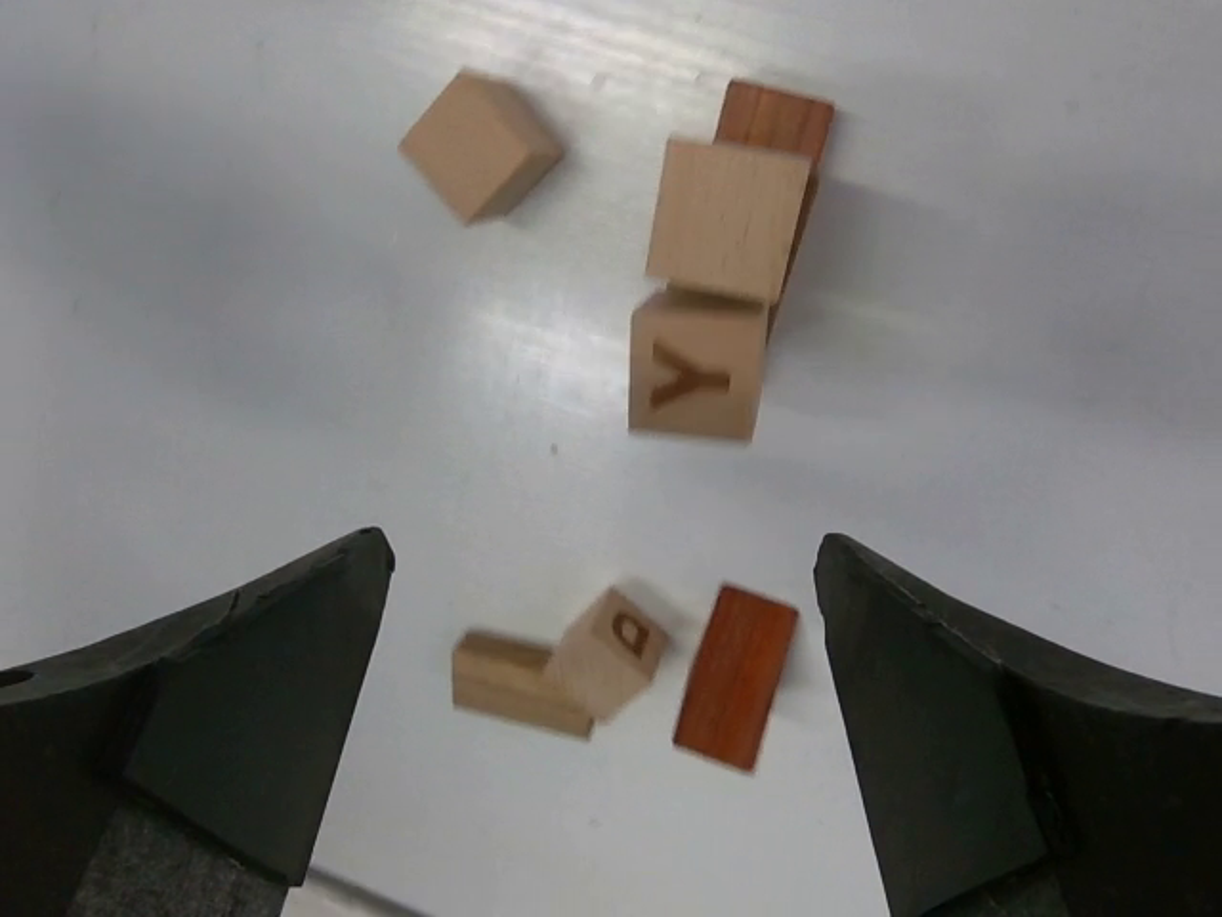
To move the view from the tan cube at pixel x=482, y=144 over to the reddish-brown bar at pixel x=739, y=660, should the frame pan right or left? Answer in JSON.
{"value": "right"}
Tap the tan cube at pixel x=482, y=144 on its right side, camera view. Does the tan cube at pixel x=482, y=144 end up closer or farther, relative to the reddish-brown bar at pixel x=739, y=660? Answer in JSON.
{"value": "farther"}
